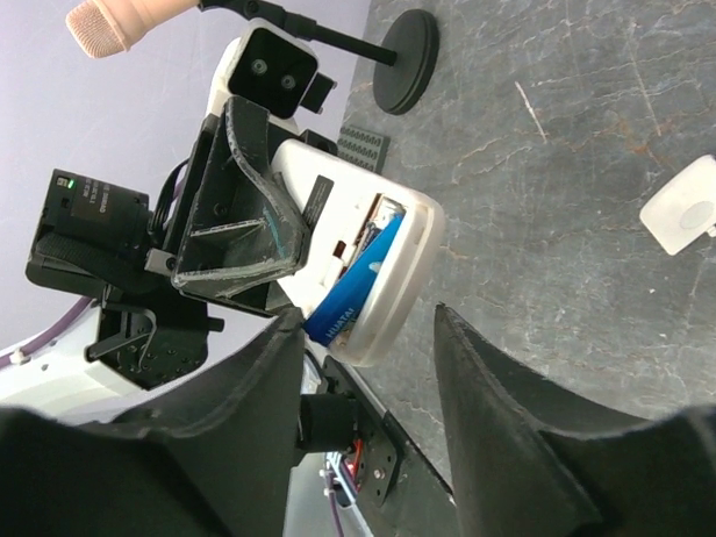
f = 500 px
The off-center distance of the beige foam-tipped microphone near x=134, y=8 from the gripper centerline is 20 centimetres left.
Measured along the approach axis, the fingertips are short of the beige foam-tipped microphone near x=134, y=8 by 36 centimetres.
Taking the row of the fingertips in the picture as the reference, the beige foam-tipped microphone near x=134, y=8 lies above it.
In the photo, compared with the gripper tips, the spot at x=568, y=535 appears lower.
